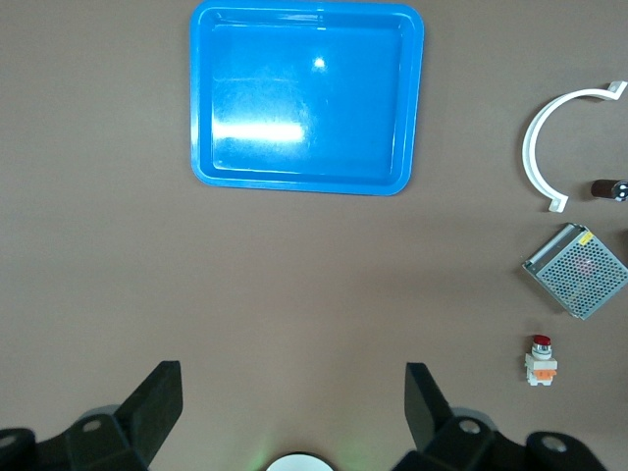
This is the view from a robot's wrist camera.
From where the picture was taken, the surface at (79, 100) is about 60 cm away.
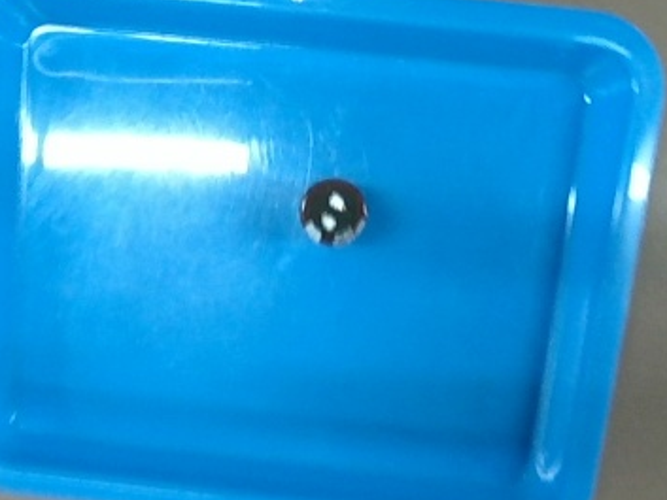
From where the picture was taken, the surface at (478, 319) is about 39 cm away.
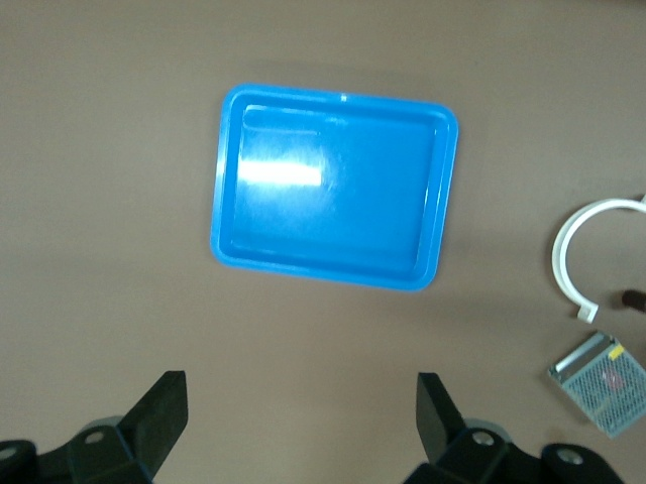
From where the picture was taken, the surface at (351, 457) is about 64 cm away.
